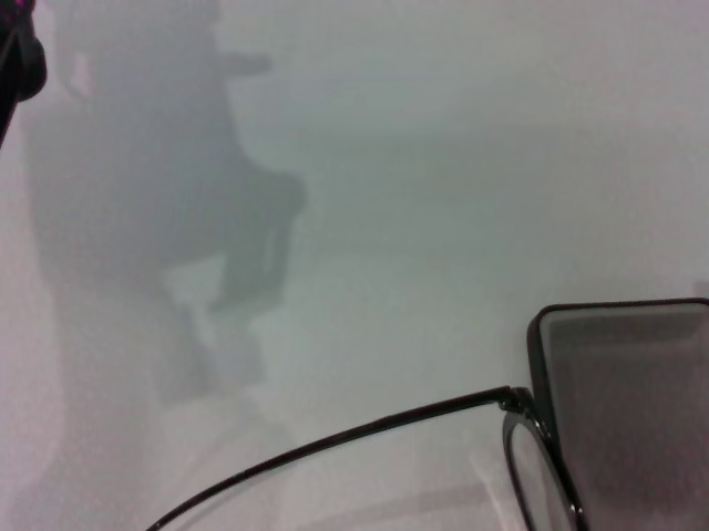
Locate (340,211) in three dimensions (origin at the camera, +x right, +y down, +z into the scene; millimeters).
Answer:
(-8, -22, 264)

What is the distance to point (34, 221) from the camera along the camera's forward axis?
0.254 meters

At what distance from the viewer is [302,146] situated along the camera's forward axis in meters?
0.272

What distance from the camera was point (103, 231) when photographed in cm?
25.5

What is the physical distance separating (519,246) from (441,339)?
0.163ft

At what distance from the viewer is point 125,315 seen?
9.65 inches

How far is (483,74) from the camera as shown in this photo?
0.952 ft

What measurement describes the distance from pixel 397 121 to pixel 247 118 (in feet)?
0.202

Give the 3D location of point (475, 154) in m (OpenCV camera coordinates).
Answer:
(0.047, -0.047, 0.277)

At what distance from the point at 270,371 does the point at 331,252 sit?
0.166ft

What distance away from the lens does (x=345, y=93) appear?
0.282m

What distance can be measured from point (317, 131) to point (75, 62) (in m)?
0.103

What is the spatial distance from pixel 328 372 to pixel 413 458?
0.042 metres

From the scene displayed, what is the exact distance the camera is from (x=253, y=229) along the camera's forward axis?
0.849 feet

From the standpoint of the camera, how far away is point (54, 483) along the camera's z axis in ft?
0.741

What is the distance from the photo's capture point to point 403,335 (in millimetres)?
250

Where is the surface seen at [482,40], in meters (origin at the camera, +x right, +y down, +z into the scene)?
(0.053, -0.100, 0.296)

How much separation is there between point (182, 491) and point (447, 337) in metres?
0.107
